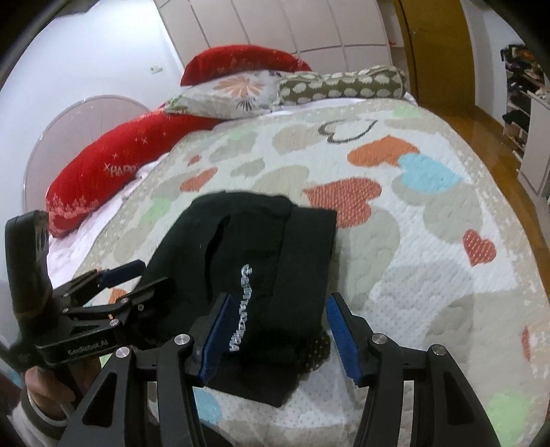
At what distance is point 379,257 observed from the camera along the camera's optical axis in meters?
0.176

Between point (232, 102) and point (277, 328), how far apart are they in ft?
2.353

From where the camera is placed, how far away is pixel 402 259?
0.167 meters

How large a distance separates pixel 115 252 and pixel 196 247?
0.304m

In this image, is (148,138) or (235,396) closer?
(235,396)

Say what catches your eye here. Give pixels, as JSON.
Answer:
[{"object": "white lettering", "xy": [242, 305]}]

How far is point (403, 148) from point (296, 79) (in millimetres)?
471

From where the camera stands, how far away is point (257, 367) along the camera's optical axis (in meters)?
0.130

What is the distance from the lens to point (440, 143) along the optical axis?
243mm

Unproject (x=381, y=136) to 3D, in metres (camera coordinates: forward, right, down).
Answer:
(0.302, 0.182, -0.187)

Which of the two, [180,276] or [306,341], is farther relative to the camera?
[180,276]

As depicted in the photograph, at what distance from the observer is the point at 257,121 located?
552 mm

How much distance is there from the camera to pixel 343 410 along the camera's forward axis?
0.107m

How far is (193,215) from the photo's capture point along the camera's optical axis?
0.701ft

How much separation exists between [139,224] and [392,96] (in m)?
0.749

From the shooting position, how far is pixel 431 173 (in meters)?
0.214

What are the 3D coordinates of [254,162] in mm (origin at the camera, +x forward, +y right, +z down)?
(373, -41, -152)

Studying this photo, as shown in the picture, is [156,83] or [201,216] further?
[156,83]
